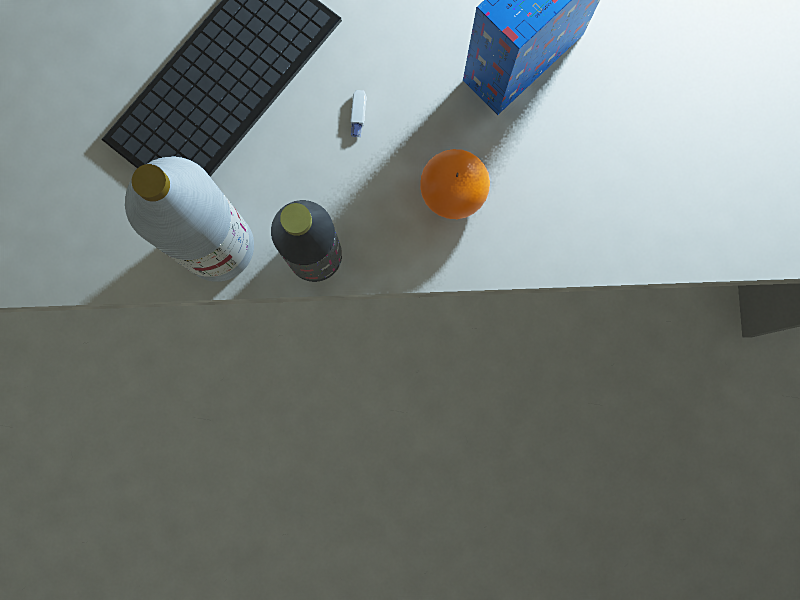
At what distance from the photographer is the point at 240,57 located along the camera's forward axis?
1.134m

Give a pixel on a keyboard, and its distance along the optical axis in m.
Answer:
(221, 81), 1.130 m

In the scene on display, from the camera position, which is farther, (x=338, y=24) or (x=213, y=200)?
(x=338, y=24)

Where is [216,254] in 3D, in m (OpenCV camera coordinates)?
(-0.193, -0.048, 0.981)

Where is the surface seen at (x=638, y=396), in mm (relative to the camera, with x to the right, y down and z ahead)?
(484, 196, 1892)

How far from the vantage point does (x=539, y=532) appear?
6.097 ft

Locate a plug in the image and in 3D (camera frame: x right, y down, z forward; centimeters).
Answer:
(358,112), at (-5.0, -22.7, 112.8)

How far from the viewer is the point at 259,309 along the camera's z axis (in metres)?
1.914

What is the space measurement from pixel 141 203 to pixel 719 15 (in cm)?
75.4

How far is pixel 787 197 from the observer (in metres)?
1.130

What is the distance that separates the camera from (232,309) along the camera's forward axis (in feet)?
6.279

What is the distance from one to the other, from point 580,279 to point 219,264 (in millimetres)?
426

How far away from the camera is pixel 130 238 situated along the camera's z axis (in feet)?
3.686

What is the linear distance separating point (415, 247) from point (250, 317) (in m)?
0.860

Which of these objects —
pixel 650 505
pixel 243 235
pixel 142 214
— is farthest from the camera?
pixel 650 505

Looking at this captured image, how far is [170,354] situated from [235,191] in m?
0.852

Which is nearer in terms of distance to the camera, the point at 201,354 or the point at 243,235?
the point at 243,235

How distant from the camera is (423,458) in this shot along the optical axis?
1876 millimetres

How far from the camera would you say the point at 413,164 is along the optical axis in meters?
1.135
